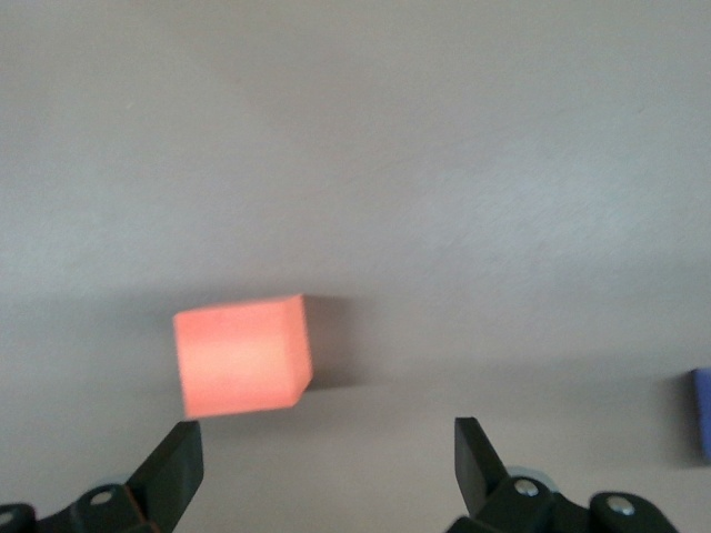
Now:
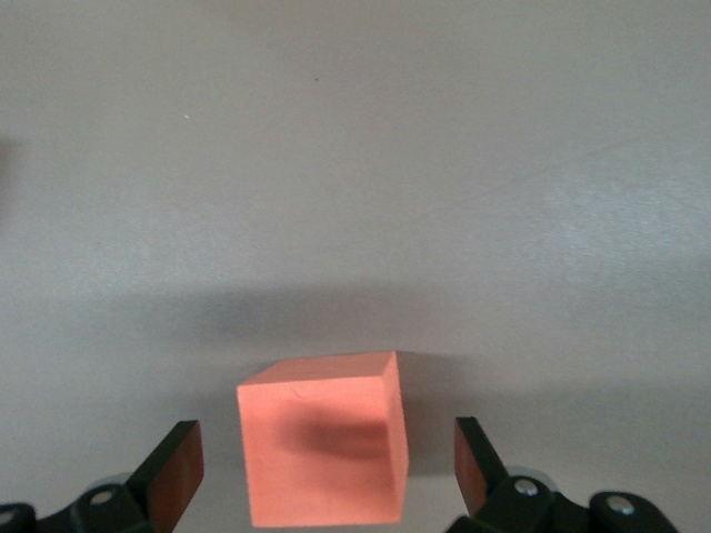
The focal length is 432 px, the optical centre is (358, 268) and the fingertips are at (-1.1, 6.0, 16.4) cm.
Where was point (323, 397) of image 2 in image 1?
[240, 318]
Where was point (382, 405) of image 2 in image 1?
[283, 324]
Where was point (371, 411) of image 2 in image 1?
[275, 327]
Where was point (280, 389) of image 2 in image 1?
[208, 314]
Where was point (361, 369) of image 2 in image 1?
[270, 302]
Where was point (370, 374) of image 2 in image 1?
[276, 302]
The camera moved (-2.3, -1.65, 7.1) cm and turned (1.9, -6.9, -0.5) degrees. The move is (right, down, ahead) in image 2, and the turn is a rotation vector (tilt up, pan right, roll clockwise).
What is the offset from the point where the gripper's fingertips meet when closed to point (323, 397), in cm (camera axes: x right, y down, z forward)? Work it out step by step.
Same point in image 1: (240, 318)
Lens distortion: small
Without the rotation = (240, 318) rotated by (-1.9, 6.9, 0.5) degrees = (294, 330)
Disparity in y = 330 - 397 = -67 px
Pixels from centre = 330 - 268 = 62 px
Depth = (focal length * move down - pixels from centre * move ahead) / disparity = (432 * (-1.65) - 62 * 7.1) / (-67) = (-712.8 - 440.2) / (-67) = -1153 / (-67) = 17.2 cm
Right of the camera = (x - centre x) * depth / focal length = (323 - 358) * 17.2 / 432 = -1.4 cm
Down from the camera = (y - centre y) * depth / focal length = (397 - 268) * 17.2 / 432 = 5.1 cm
Offset = (right, down, depth) - fingertips = (-1.4, 5.1, 17.2) - (-1.1, 6.0, 16.4) = (-0.3, -0.9, 0.8) cm
Is that point where the fingertips would close? maybe
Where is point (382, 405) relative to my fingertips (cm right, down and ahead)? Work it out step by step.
Same point in image 1: (283, 324)
Lens distortion: small
Without the rotation = (283, 324) rotated by (-1.9, 6.9, 0.5) degrees = (335, 337)
Disparity in y = 337 - 405 = -68 px
Pixels from centre = 337 - 268 = 69 px
Depth = (focal length * move down - pixels from centre * move ahead) / disparity = (432 * (-1.65) - 69 * 7.1) / (-68) = (-712.8 - 489.9) / (-68) = -1202.7 / (-68) = 17.7 cm
Right of the camera = (x - centre x) * depth / focal length = (382 - 358) * 17.7 / 432 = 1.0 cm
Down from the camera = (y - centre y) * depth / focal length = (405 - 268) * 17.7 / 432 = 5.6 cm
Offset = (right, down, depth) - fingertips = (1.0, 5.6, 17.7) - (-1.1, 6.0, 16.4) = (2.1, -0.4, 1.3) cm
Is that point where the fingertips would close? maybe
